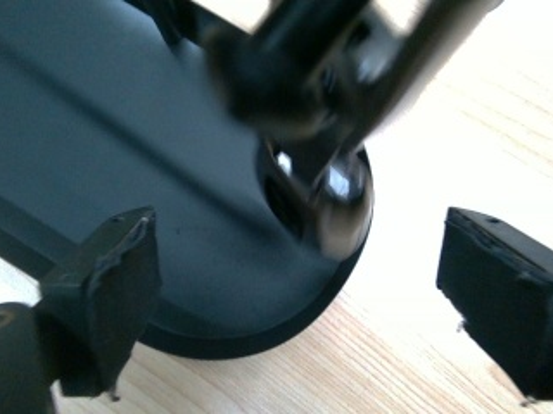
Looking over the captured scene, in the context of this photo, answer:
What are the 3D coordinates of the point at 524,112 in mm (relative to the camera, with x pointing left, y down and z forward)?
(-144, -55, 220)

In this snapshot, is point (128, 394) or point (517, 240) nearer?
point (517, 240)

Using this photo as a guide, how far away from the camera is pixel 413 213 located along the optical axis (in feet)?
0.70

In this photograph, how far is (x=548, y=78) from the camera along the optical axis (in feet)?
0.73

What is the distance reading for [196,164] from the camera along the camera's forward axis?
0.21 metres

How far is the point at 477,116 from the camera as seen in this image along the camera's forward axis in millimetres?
219

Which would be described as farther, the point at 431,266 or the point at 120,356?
the point at 431,266

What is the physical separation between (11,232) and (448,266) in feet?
0.71

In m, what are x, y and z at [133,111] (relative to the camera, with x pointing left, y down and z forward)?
(0.080, -0.054, 0.208)

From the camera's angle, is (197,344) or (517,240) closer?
(517,240)

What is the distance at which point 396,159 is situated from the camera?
8.44 inches

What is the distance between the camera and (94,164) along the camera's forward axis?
205mm

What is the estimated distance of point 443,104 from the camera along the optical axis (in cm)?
21.9

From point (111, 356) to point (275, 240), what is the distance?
13.6 centimetres

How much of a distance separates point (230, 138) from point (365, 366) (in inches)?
5.69

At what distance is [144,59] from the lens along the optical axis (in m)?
0.21

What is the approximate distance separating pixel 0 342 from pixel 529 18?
28.9 cm
